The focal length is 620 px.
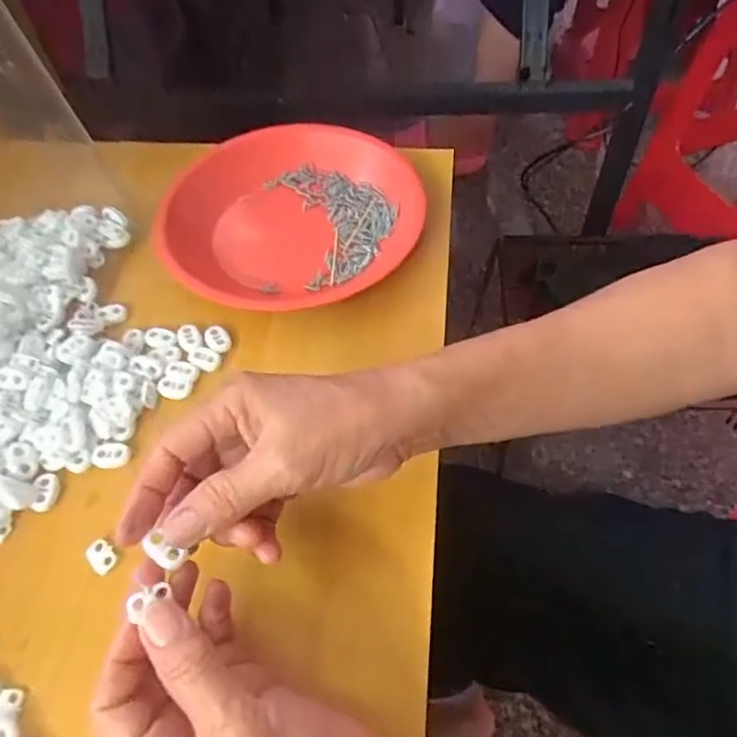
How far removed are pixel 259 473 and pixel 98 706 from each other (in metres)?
0.110

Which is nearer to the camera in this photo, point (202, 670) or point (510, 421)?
point (202, 670)

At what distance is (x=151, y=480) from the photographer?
0.281 metres

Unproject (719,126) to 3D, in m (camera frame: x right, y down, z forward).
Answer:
(0.647, -0.447, 1.144)

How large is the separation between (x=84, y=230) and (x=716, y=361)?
42.8 centimetres

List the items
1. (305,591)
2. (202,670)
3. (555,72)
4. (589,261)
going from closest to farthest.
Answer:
(202,670)
(305,591)
(589,261)
(555,72)

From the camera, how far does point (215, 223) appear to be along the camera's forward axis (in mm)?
490

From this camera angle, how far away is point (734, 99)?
1103 millimetres

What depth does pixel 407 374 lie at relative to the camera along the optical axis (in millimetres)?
294

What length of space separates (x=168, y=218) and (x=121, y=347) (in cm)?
10.8

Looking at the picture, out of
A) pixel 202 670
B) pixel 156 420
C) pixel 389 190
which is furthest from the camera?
pixel 389 190

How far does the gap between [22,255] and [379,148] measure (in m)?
0.279

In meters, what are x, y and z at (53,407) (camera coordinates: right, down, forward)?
(-0.193, 0.024, 0.381)

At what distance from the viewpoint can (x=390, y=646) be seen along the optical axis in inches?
12.51

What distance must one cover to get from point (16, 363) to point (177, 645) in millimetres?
233

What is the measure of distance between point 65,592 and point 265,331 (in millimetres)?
200

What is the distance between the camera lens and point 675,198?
1.174 meters

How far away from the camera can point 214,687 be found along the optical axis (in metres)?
0.238

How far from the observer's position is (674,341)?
0.329 meters

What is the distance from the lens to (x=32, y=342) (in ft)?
1.317

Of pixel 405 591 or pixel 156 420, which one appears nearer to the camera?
pixel 405 591

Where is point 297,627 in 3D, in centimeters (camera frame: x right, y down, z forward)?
(-3.6, 13.0, 31.2)
